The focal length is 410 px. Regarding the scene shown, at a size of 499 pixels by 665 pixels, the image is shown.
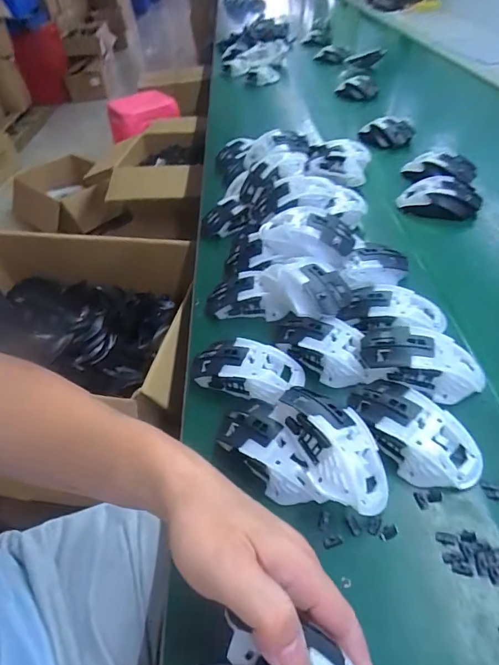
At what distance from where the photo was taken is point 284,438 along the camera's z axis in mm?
343

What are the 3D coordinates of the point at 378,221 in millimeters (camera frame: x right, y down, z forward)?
(196, -169, 620)

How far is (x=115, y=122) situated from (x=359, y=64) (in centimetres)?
152.3

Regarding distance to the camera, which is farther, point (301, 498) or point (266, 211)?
point (266, 211)

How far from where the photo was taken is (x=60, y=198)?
210.1 centimetres

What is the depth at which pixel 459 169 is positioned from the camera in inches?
25.48

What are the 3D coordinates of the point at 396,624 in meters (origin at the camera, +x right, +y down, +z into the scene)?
(0.099, 0.196, 0.273)

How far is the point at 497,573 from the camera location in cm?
28.1

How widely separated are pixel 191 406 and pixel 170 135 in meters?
1.929

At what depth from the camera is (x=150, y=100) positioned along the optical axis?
2.023m

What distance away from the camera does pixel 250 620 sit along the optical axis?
19.3 cm

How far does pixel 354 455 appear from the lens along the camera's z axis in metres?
0.312

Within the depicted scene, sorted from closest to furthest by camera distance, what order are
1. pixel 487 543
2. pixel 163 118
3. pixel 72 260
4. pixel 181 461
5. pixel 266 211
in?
pixel 181 461, pixel 487 543, pixel 266 211, pixel 72 260, pixel 163 118

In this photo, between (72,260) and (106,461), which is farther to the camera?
(72,260)

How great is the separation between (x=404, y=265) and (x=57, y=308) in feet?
2.277

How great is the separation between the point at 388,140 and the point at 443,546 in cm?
69.9

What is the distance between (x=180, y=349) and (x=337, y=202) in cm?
33.8

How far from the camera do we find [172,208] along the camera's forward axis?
5.605 feet

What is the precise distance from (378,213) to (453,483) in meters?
0.429

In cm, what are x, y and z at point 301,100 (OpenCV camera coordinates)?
(13.4, -59.5, 104.2)

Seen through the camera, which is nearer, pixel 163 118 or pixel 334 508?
pixel 334 508

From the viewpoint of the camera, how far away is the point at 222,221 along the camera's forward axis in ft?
2.027

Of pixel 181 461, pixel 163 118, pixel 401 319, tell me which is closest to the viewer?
pixel 181 461
